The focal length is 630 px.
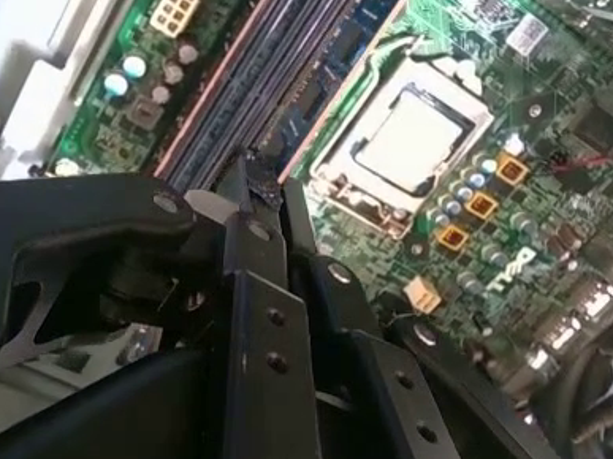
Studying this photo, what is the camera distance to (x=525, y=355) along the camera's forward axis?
31.4cm

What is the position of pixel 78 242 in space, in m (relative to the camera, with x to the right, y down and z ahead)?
(-0.034, 0.002, 0.090)

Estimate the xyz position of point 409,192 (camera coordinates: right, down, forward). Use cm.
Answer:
(4.2, -1.5, 26.6)

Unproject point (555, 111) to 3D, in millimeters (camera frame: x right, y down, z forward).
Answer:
(100, -48, 264)

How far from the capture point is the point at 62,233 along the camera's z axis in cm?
8.7

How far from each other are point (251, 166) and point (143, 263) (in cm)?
5.4

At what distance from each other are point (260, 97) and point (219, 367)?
0.168 m

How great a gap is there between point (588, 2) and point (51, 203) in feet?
0.556

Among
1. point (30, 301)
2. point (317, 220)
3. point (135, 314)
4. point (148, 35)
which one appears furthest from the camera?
point (317, 220)

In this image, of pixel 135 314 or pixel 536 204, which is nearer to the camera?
pixel 135 314

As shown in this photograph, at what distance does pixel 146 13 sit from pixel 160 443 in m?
0.186

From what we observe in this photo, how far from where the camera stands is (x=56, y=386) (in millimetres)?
301

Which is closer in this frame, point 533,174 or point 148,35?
point 148,35

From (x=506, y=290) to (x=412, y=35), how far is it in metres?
0.133

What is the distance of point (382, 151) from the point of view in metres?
0.254

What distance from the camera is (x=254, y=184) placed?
0.484 feet

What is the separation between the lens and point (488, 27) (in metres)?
0.243

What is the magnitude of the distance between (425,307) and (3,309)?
24.2 cm

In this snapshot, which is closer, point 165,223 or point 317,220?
point 165,223

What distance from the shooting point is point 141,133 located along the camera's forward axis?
240mm

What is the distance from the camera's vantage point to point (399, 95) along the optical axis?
0.245 m

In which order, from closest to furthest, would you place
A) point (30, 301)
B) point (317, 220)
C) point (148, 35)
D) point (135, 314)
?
point (30, 301) → point (135, 314) → point (148, 35) → point (317, 220)

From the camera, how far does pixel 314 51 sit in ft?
0.757
